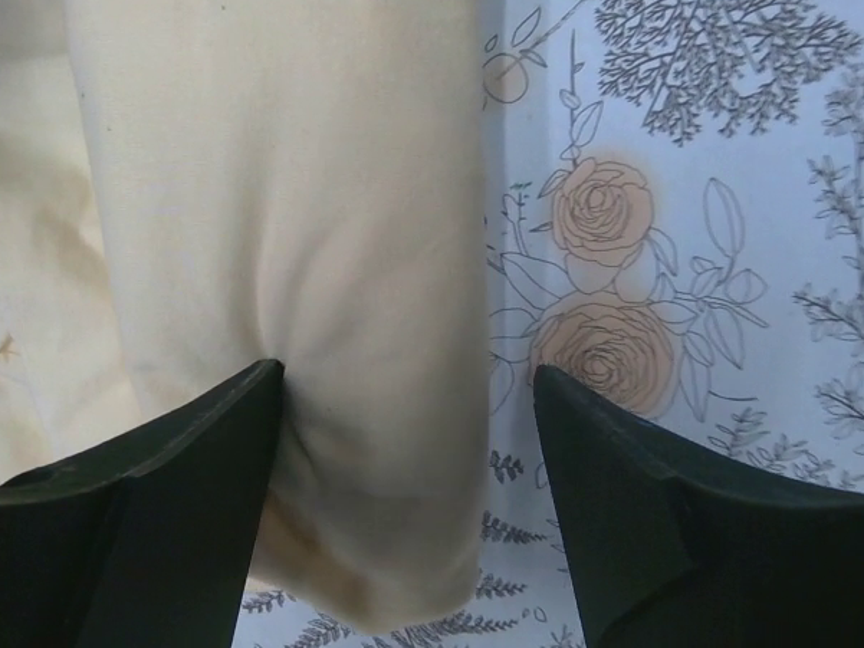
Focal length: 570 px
**How much further along its pointing direction must the tool tip go to reach the level of the cloth at (224,153) (cm)? Just the number.**
3.7

**What lateral offset do the fingertips have to make up to be aligned with the cloth at (224,153) (cm)?**
left: 4.6

